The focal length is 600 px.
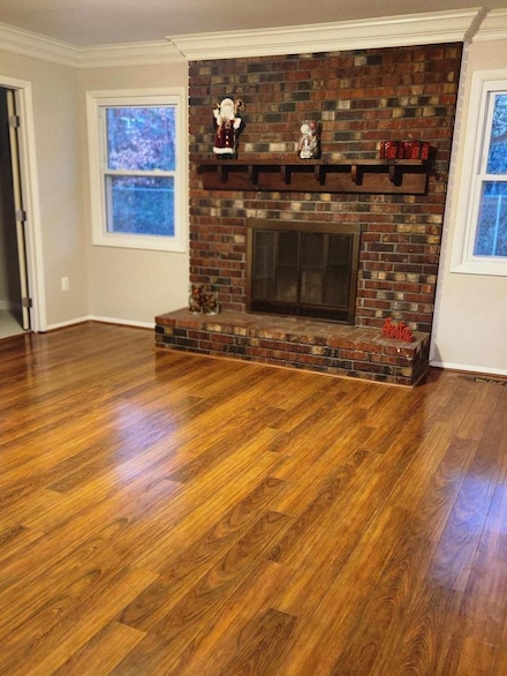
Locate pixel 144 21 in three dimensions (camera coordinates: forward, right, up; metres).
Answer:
(4.41, -0.79, 2.29)

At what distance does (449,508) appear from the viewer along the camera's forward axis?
101 inches

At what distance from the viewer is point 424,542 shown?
2.31m

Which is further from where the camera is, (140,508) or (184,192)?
(184,192)

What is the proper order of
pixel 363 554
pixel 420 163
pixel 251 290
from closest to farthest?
pixel 363 554 → pixel 420 163 → pixel 251 290

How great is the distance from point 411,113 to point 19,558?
12.6ft

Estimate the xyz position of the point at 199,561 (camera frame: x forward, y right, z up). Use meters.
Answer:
(2.14, -0.19, -0.80)

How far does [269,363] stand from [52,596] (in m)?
2.90

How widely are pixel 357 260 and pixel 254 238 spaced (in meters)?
0.90

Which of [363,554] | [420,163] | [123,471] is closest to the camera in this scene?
[363,554]

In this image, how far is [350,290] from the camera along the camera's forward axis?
189 inches

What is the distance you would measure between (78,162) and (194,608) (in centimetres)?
472

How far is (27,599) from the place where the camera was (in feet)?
6.25

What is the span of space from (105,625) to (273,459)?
132cm

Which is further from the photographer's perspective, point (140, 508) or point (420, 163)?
point (420, 163)

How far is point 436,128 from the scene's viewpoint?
4.37 metres

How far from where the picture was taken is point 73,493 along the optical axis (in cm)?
259

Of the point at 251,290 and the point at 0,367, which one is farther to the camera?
the point at 251,290

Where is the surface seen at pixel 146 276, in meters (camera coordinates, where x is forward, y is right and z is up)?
(5.65, -1.00, 0.57)

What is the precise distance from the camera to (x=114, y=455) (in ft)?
9.73

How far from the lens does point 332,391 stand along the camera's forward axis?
4041 millimetres

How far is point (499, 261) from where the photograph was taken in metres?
4.39

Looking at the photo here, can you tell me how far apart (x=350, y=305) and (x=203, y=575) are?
3110mm
